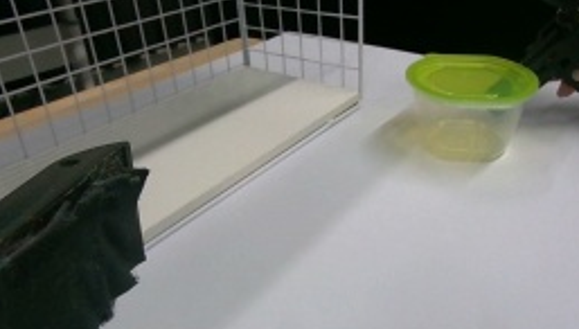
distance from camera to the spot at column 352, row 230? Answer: 32.5 centimetres
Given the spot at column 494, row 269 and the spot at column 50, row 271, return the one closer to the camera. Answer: The spot at column 50, row 271
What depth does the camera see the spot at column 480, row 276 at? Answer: 28.0 centimetres
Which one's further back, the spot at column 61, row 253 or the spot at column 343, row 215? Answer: The spot at column 343, row 215
